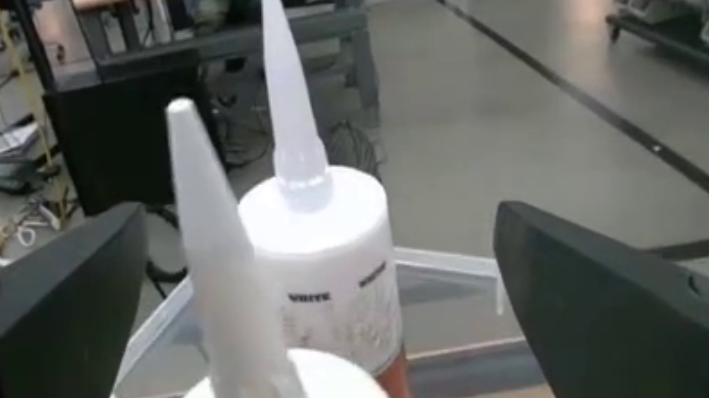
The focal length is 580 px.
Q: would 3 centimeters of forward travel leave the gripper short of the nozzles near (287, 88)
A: Yes.
